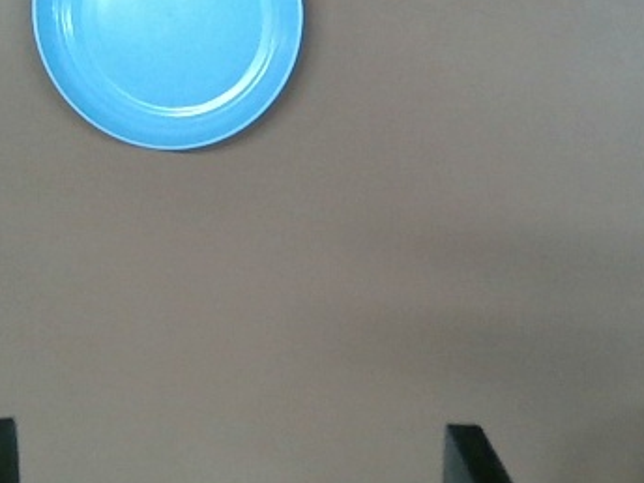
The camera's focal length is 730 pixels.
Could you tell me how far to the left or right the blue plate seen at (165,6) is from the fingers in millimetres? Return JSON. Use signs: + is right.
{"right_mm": -76}
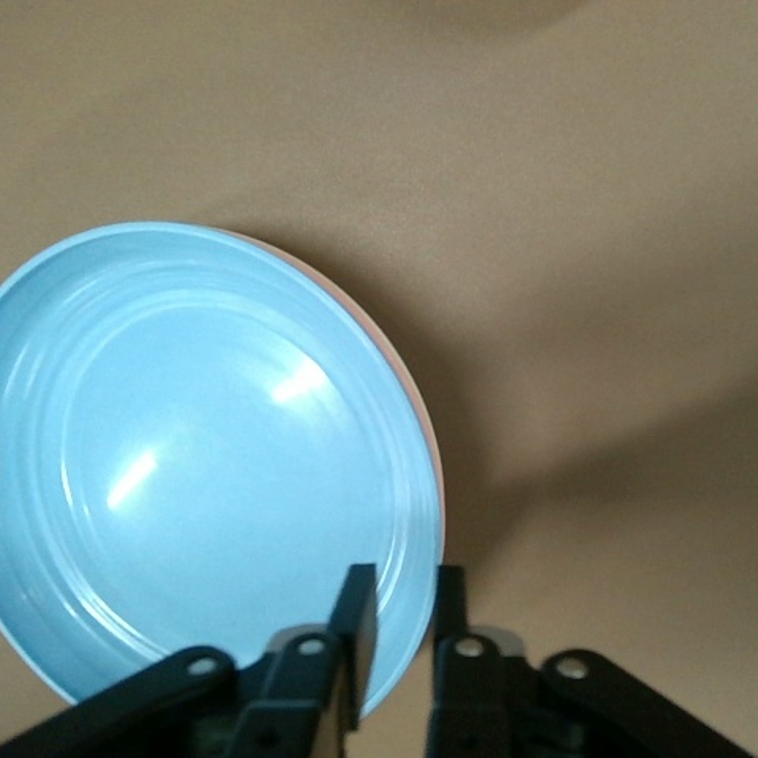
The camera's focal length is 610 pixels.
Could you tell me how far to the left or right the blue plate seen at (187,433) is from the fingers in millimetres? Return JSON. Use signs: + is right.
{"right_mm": -92}
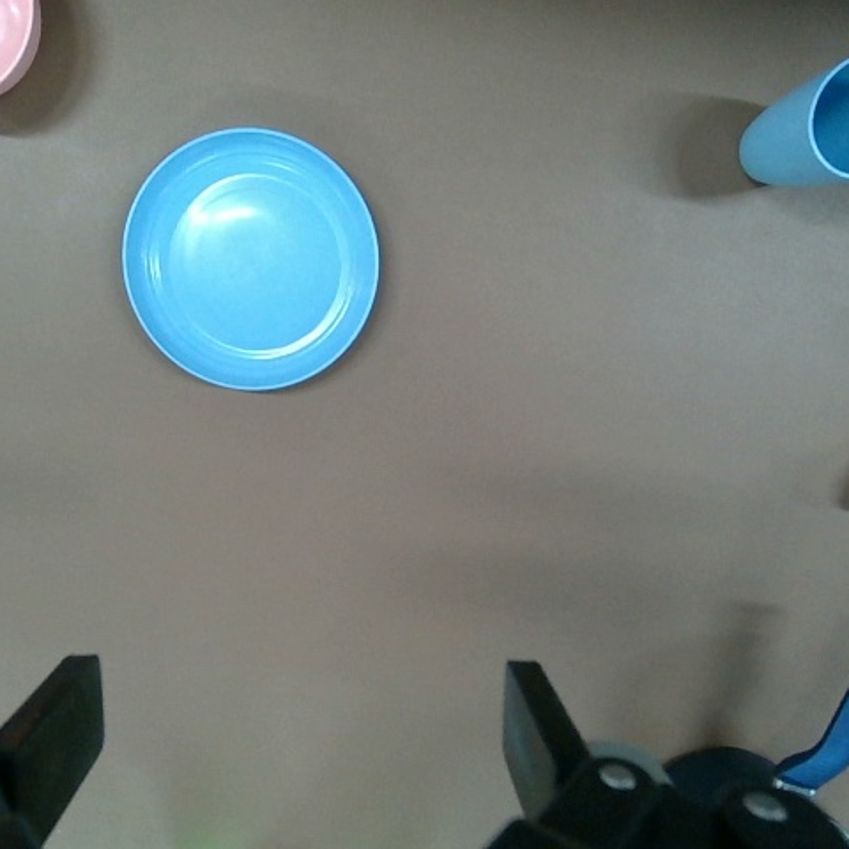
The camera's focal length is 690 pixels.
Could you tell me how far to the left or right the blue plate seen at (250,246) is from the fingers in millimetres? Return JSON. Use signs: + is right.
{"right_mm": -69}
